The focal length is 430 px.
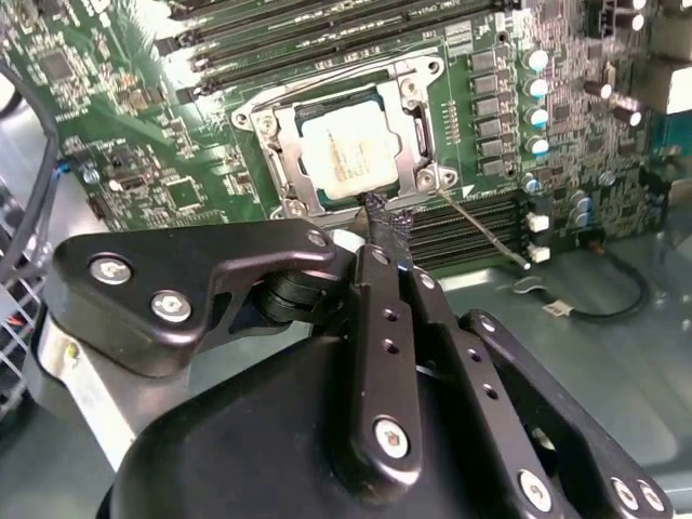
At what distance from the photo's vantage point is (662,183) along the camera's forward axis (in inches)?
8.16

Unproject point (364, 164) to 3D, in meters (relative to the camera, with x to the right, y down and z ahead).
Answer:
(0.010, -0.046, 0.213)

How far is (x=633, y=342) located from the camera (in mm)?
191

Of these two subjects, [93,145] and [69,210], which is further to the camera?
[69,210]

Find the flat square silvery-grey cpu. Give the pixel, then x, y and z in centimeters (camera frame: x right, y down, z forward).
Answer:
(347, 151), at (0.2, -5.1, 20.9)

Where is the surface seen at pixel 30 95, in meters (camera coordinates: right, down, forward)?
(-0.144, -0.074, 0.195)

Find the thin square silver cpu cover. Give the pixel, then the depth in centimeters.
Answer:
[416, 130], 20.6 centimeters

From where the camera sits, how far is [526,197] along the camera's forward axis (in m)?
0.222

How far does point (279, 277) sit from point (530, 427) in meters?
0.068

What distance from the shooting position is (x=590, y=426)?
92 mm

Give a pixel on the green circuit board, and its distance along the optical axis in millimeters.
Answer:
[141,162], 220 millimeters

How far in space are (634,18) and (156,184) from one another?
0.765 ft

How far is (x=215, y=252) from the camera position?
0.088m

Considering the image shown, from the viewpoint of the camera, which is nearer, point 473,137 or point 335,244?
point 335,244

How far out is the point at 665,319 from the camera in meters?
0.193

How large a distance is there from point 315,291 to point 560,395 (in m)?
0.064

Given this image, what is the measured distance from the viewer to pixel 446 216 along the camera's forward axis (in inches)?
9.22

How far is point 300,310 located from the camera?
0.110m

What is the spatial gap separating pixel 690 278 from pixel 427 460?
0.184 meters

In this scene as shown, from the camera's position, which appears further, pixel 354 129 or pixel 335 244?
pixel 354 129
